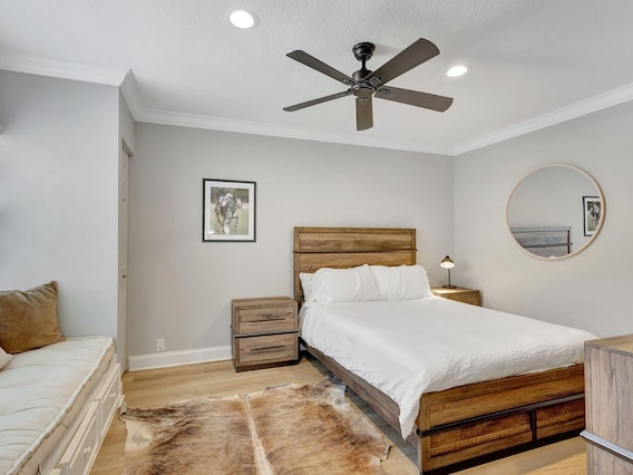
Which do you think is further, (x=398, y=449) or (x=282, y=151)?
(x=282, y=151)

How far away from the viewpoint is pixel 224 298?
3.67m

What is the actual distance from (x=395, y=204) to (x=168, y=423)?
347 centimetres

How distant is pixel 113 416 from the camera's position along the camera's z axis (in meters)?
2.39

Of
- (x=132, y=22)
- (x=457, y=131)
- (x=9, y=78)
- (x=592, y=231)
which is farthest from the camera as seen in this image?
(x=457, y=131)

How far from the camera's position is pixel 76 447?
62.8 inches

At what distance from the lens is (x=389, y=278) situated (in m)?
3.82

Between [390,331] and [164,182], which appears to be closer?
[390,331]

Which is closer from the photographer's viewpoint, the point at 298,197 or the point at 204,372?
the point at 204,372

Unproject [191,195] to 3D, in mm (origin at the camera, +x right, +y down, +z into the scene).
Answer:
(-1333, -443, 3558)

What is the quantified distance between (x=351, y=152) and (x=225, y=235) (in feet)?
6.16

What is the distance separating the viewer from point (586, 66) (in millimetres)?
2542

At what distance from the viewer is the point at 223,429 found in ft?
7.53

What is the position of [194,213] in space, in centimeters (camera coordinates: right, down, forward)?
(-130, -25, 357)

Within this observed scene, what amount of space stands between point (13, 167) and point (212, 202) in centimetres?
163

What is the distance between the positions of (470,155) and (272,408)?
13.0ft

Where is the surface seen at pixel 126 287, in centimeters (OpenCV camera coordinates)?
(-187, 49, 328)

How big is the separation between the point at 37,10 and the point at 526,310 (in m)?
4.85

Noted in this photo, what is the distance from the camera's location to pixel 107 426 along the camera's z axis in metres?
2.22

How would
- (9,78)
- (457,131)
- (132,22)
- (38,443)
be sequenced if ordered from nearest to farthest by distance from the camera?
1. (38,443)
2. (132,22)
3. (9,78)
4. (457,131)

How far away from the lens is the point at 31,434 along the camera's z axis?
4.27 ft

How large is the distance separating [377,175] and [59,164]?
3.33 m

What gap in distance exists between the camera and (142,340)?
3.37 metres
